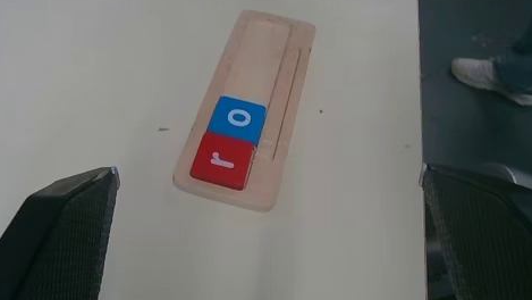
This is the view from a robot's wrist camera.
1. width of the wooden tray? Tell me briefly.
Side to side, the width of the wooden tray is about 0.063 metres.
2. width of the blue block at (x=237, y=119)? Tell me briefly.
Side to side, the width of the blue block at (x=237, y=119) is about 0.033 metres.
3. distance camera the blue block at (x=237, y=119)
Tell me briefly.
The blue block at (x=237, y=119) appears at a camera distance of 0.292 metres.
4. Give me the depth of the wooden tray. Tell me briefly.
From where the picture was taken, the wooden tray is about 0.338 metres away.
